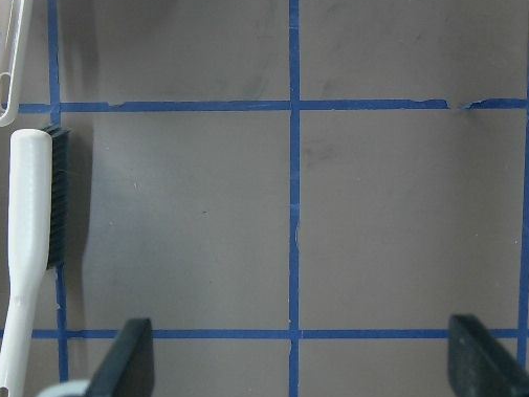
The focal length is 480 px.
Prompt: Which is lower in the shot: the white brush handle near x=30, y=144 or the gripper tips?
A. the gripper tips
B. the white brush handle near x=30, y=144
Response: A

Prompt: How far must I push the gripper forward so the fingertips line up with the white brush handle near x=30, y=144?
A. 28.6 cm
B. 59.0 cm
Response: A

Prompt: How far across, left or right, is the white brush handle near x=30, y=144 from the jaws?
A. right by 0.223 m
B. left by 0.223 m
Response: B

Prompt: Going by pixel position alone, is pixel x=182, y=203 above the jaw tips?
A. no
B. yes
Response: B

